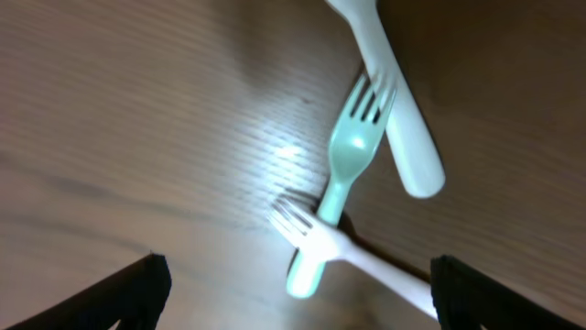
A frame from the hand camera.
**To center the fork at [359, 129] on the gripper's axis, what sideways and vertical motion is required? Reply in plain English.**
To center the fork at [359, 129] on the tool axis, the gripper moves 3.4 centimeters to the right and 2.0 centimeters up.

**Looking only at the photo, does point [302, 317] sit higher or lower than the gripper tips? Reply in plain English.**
Point [302, 317] is lower in the photo.

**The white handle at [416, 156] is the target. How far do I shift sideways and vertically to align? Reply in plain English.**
The in-plane displacement between the gripper axis and the white handle at [416, 156] amounts to 6.7 centimeters to the right and 0.5 centimeters up.

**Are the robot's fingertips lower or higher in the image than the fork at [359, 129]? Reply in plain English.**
In the image, the robot's fingertips appear lower than the fork at [359, 129].

